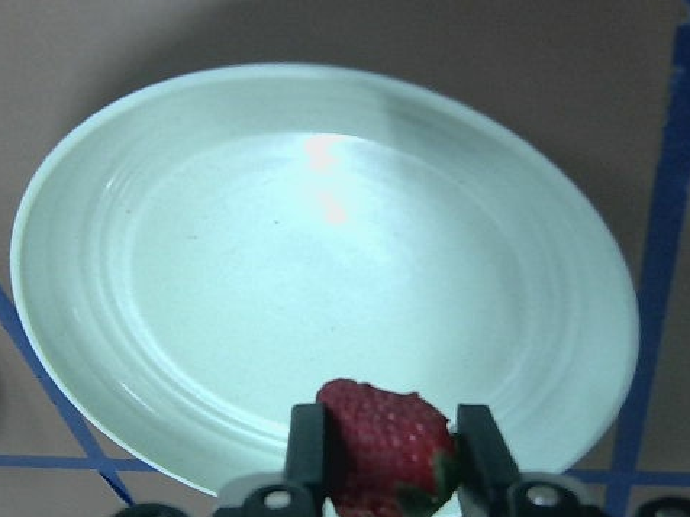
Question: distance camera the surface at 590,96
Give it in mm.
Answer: Depth: 182 millimeters.

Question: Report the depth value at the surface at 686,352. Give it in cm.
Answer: 23.4 centimeters, roughly.

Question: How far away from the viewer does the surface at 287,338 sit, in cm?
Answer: Roughly 24.2 centimeters from the viewpoint.

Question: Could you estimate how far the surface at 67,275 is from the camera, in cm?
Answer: Its depth is about 22.3 centimeters.

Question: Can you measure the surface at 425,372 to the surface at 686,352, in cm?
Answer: About 9.0 centimeters.

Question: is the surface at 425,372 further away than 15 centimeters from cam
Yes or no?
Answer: yes

